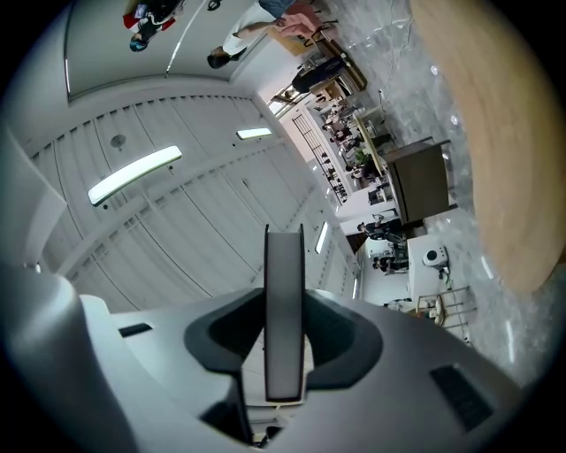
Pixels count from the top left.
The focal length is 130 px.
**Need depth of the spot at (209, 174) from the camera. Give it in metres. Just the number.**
1.822

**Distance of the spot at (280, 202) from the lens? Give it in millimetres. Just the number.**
2916

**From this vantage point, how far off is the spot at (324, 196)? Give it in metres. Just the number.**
4.442

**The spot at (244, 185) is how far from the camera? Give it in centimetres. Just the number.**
229.3

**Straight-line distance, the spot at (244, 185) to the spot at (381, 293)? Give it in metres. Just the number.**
5.282

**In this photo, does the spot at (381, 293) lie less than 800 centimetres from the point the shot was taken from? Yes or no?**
yes

